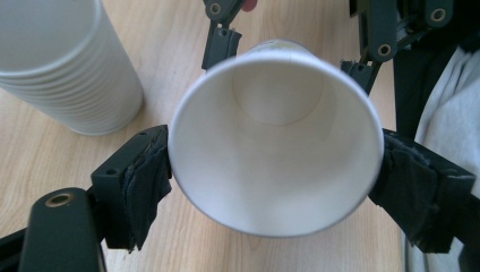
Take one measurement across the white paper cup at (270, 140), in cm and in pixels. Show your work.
Physical span ≈ 6.7 cm
Edge pixels: (189, 90), (363, 198)
Apparent span = sqrt((363 - 189)^2 + (198 - 90)^2) = 205 px
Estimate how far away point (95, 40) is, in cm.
13.2
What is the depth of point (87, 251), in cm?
4.9
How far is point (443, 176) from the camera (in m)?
0.063
